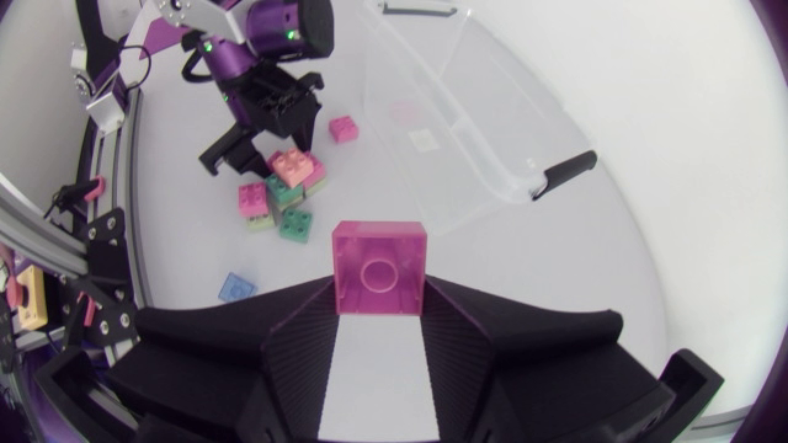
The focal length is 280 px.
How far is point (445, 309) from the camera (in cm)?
7.0
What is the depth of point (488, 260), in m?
0.347
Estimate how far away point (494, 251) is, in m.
0.355
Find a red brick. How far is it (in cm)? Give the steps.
Pixel: (381, 267)
Opposite edges: (333, 267), (423, 268)
Size in pixels = √((423 − 333)² + (268 − 267)²) = 90 px
Actual size ≈ 3.1 cm
Distance = focal length × actual size / size in pixels = 280 × 3.1 / 90 = 9.6 cm
